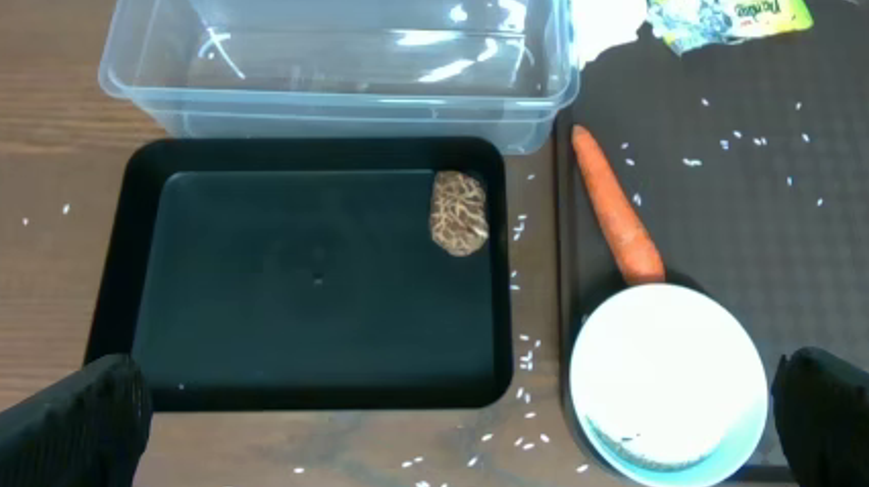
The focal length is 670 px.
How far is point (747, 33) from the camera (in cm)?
56.3
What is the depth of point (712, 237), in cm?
49.0
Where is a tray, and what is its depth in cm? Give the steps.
Pixel: (288, 302)
Edges: (104, 276), (505, 272)
Size in the image = √((505 − 104)² + (276 − 272)²) = 401 px
Physical size ≈ 27.6 cm
Distance = focal length × physical size ÷ size in the image = 670 × 27.6 ÷ 401 = 46.1 cm
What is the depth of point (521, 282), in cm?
47.6
